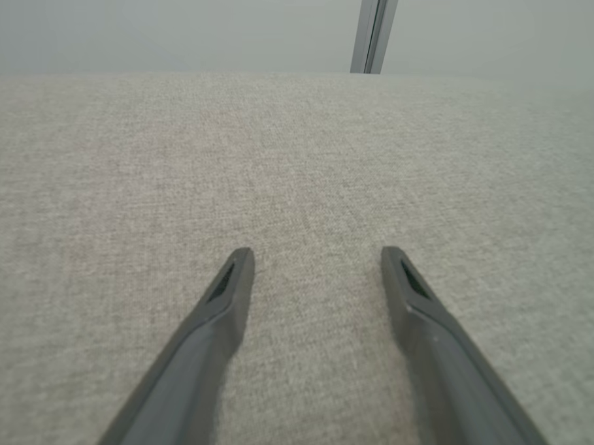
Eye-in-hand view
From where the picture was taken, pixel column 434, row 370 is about 2.5 inches away.
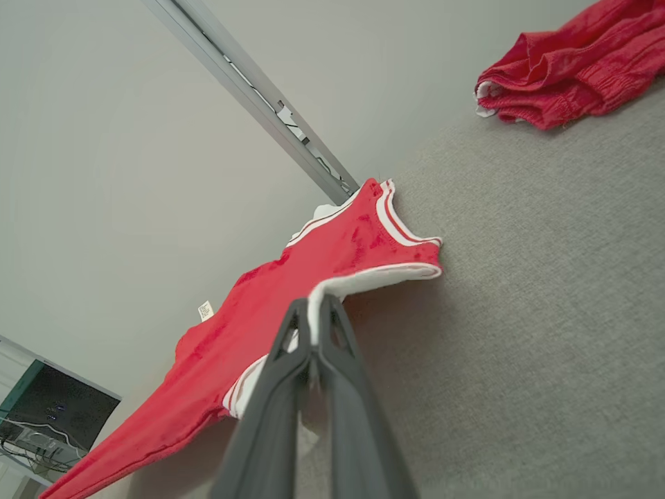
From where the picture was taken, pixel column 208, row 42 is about 24.7 inches away.
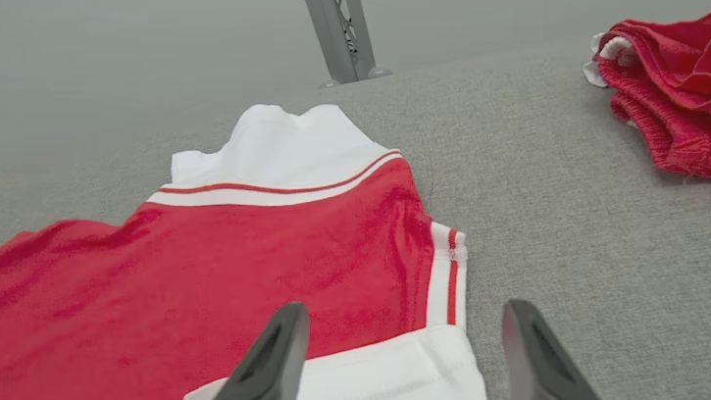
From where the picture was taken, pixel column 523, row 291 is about 7.9 inches away.
